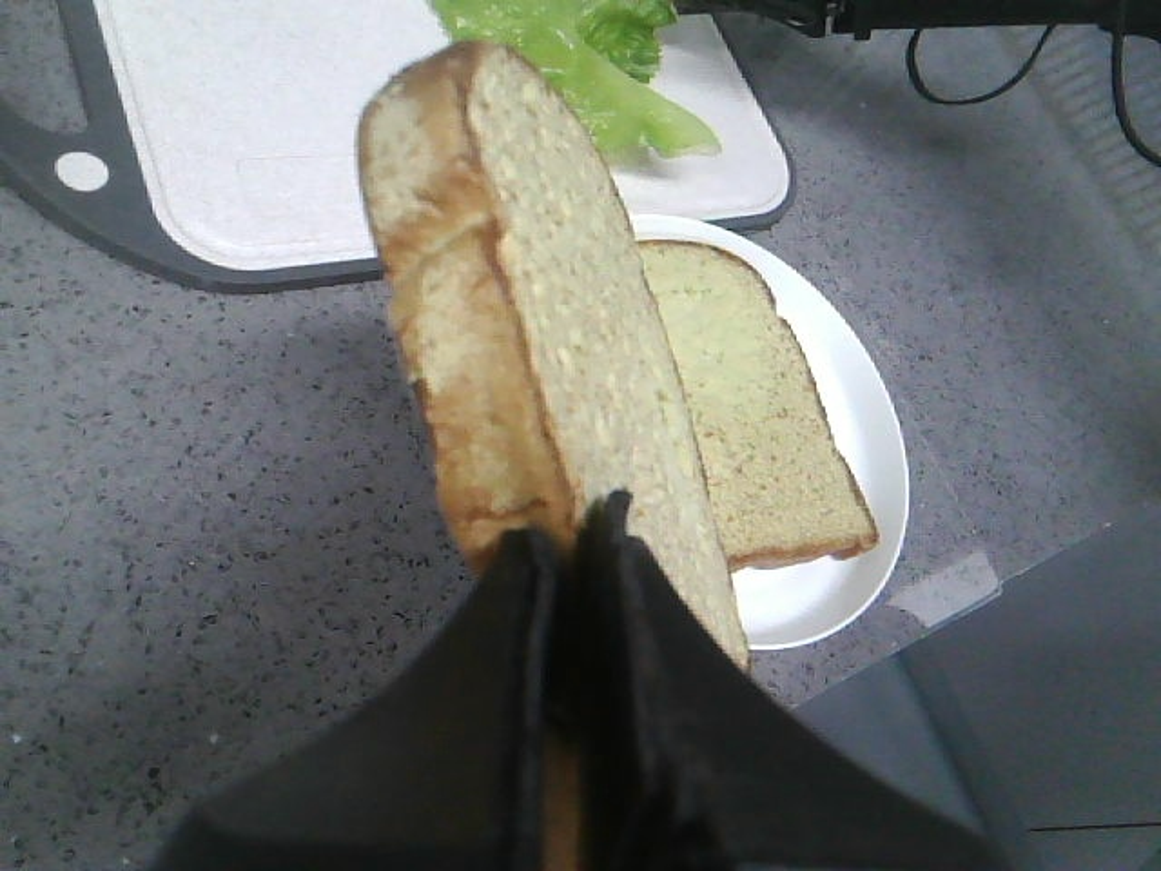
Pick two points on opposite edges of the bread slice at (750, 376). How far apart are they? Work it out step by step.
Real span ≈ 13.9 cm
Endpoints: (710, 245), (807, 559)
Apparent span = √((807 - 710)² + (559 - 245)²) = 329 px
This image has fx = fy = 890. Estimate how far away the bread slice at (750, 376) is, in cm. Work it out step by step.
Depth = focal length × real span / apparent span = 890 × 13.9 / 329 = 37.6 cm
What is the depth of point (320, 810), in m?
0.054
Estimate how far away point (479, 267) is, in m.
0.114
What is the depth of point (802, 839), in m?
0.053
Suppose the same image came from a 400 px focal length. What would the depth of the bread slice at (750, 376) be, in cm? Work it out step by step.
Depth = focal length × real span / apparent span = 400 × 13.9 / 329 = 16.9 cm
